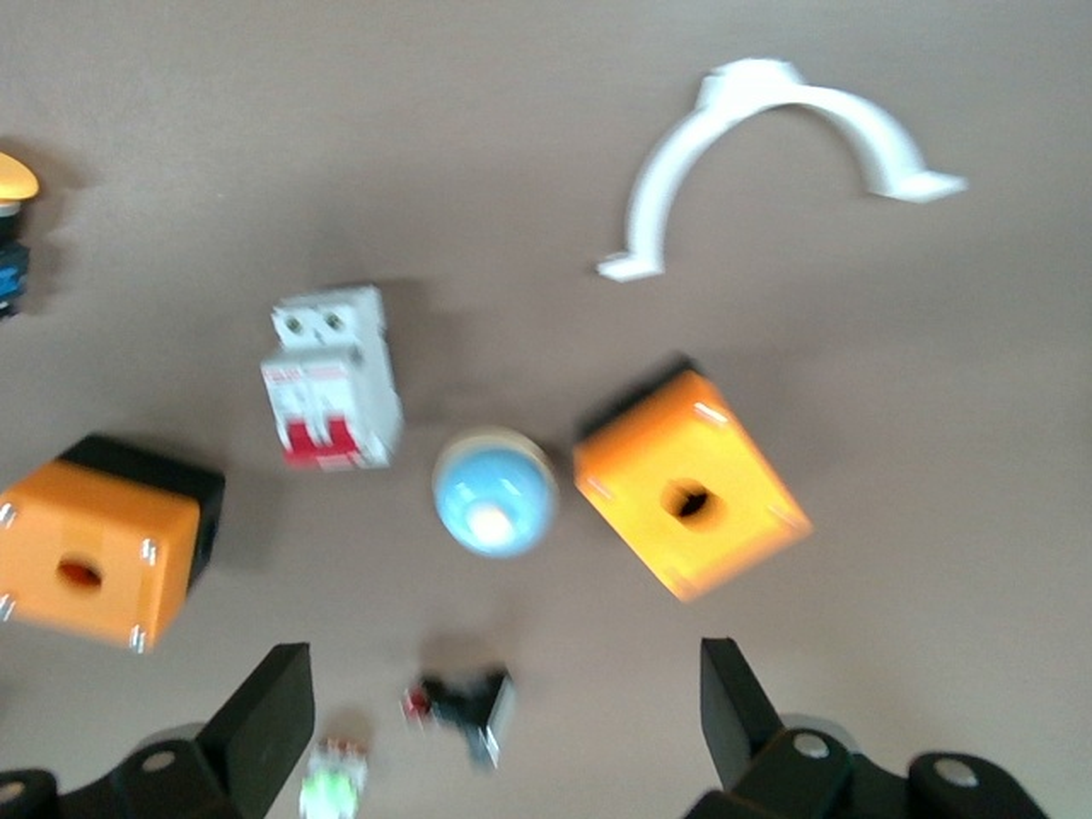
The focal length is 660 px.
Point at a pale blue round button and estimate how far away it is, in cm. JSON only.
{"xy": [495, 492], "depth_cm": 32.8}
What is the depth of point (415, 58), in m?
0.280
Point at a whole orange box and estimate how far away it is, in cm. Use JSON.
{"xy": [690, 482], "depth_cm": 29.4}
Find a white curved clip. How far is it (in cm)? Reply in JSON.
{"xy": [756, 84], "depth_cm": 27.0}
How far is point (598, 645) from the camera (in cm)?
42.1
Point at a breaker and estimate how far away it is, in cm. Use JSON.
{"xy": [333, 377], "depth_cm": 27.4}
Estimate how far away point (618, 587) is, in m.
0.400
